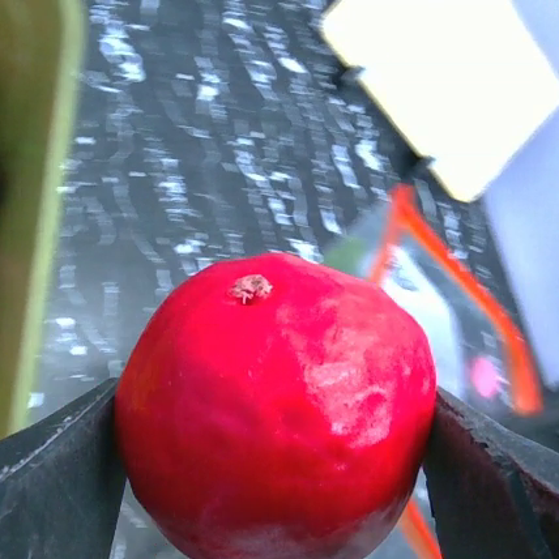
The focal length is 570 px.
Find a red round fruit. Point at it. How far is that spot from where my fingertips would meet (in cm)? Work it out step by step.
Where the fingertips would meet: pixel (274, 390), depth ≈ 14.9 cm
Red round fruit: pixel (274, 392), depth ≈ 10.1 cm
Ahead = object depth - fingertip depth = 10.1 - 14.9 = -4.8 cm
Right of the fingertips ≈ 0.1 cm
Down from the fingertips ≈ -0.6 cm
Total distance = sqrt(ahead^2 + right^2 + down^2) = sqrt((-4.8)^2 + 0.1^2 + (-0.6)^2) = 4.8 cm
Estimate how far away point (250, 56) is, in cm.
60.1
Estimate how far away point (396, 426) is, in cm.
10.9
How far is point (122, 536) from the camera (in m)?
0.404
